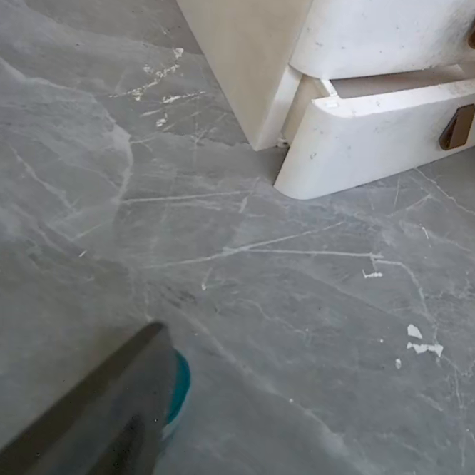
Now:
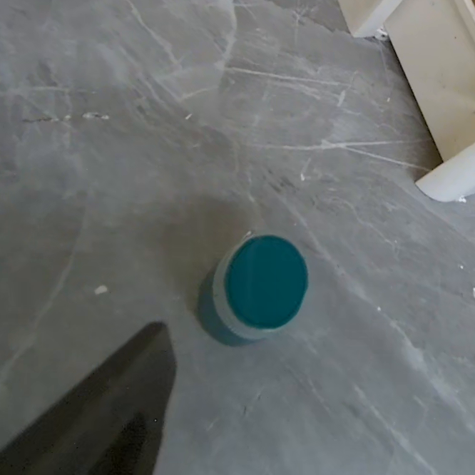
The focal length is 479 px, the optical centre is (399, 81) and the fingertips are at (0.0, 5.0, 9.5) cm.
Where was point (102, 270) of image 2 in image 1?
out of view
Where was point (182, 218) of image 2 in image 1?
[74, 351]
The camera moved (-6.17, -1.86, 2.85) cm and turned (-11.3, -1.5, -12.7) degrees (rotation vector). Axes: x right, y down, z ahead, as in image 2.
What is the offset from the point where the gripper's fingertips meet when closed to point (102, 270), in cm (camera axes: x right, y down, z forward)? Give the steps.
In image 1: out of view, so can't triangulate
Depth by eye ≈ 17.5 cm
Right of the camera ≈ -10.9 cm
Down from the camera ≈ 6.5 cm
Offset = (right, down, depth) − fingertips = (-10.9, 6.5, 17.5) − (0.0, 5.0, 9.5) = (-10.9, 1.5, 8.0) cm
Between the fingers? no
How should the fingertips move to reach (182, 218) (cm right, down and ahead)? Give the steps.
In image 1: (74, 351)
Lens distortion: small
Corrected for the turn = (74, 351) rotated by (11.3, 1.5, 12.7) degrees = (77, 168)
Parallax in x = 77 − 182 = -105 px
Pixels from centre = 77 − 399 = -322 px
Depth = (focal length × move right − pixels from centre × move ahead) / parallax = (479 × (-6.17) − (-322) × 2.85) / (-105) = (-2955.43 − (-917.7)) / (-105) = -2037.73 / (-105) = 19.4 cm
Right of the camera ≈ -8.9 cm
Down from the camera ≈ 5.2 cm
Offset = (right, down, depth) − fingertips = (-8.9, 5.2, 19.4) − (0.0, 5.0, 9.5) = (-8.9, 0.2, 9.9) cm
Between the fingers? no
